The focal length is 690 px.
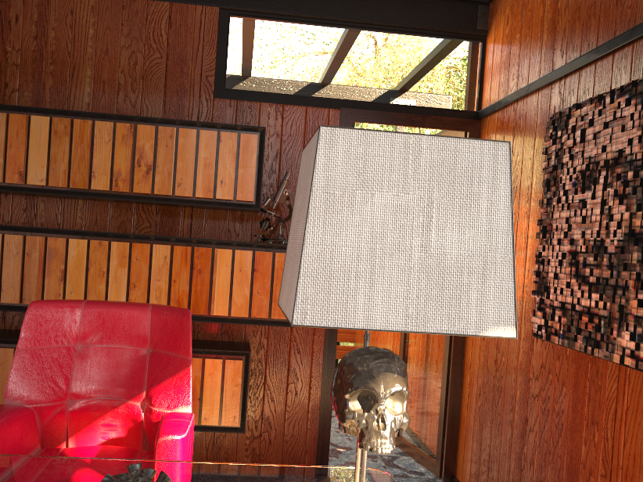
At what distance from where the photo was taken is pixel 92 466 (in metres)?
1.65

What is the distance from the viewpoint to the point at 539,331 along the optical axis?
8.67 feet

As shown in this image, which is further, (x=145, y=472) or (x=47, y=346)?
(x=47, y=346)

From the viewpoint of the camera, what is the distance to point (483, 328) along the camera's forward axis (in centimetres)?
96

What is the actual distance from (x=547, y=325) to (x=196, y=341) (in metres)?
1.70

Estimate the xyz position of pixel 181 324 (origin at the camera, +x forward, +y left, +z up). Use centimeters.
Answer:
(235, 48, -28)

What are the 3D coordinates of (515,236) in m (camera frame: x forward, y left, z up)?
(3.11, -0.87, 0.02)

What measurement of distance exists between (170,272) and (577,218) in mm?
1788

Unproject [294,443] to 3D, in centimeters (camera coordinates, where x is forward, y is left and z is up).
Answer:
(357, 14, -105)

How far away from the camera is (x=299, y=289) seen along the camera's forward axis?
3.06 ft

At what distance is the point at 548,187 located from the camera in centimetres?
268

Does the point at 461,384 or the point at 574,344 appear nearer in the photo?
the point at 574,344

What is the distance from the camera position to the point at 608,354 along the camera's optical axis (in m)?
2.14

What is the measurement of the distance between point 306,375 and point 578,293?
1622 mm

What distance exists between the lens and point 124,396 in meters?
2.39

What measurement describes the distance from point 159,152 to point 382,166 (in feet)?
7.84

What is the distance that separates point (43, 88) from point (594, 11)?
2521mm

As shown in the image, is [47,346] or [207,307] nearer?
[47,346]

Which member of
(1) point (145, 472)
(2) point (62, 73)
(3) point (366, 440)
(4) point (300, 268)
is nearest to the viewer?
(4) point (300, 268)

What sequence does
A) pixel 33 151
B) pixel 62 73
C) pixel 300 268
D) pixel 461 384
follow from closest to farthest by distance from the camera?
1. pixel 300 268
2. pixel 33 151
3. pixel 62 73
4. pixel 461 384

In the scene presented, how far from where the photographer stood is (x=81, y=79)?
11.3 feet

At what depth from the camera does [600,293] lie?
2.22 metres

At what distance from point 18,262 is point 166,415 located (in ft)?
4.59
